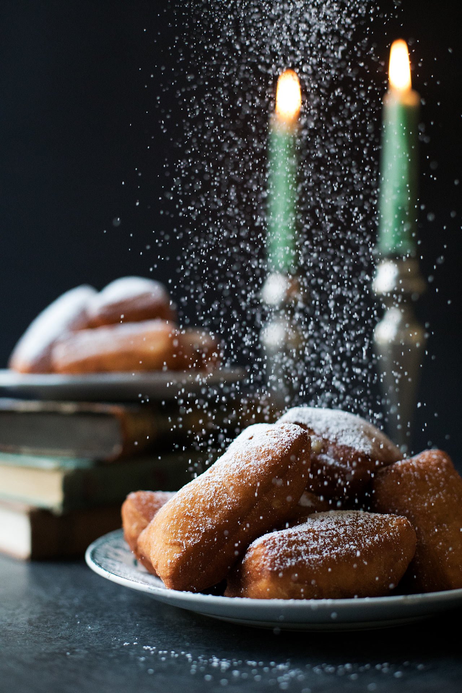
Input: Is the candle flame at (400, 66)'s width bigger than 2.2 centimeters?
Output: No
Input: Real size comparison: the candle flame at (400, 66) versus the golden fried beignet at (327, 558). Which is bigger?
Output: The golden fried beignet
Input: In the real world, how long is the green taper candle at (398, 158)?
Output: 13.0 centimeters
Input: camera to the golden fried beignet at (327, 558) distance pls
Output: 45.3 centimeters
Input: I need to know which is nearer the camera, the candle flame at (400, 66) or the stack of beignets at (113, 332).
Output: The candle flame
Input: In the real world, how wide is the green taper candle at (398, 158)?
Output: 2.2 centimeters
